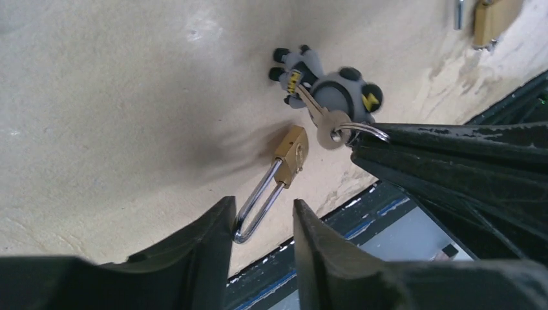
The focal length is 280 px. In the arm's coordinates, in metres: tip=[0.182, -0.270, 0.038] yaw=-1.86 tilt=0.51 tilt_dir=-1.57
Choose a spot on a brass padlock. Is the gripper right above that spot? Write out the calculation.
Brass padlock: at (291, 151)
Where the gripper would land: (239, 166)
Error right in the image: about 0.024 m
Error up in the image: about 0.018 m
Image right, in the arm's axes = (cos(yaw), sin(yaw)) = (cos(-1.86), sin(-1.86)) = (-0.285, -0.958)
Image up, in the arm's axes = (-sin(yaw), cos(yaw)) = (0.958, -0.285)
Move = error right * image right + error up * image up = 0.024 * (-0.285, -0.958) + 0.018 * (0.958, -0.285) = (0.010, -0.028) m
Target = tip + move = (0.182, -0.270) + (0.010, -0.028) = (0.192, -0.298) m
Length of the move = sqrt(0.010^2 + (-0.028)^2) = 0.030 m
Lined up (within 0.02 m)? 0.030 >= 0.02, so no
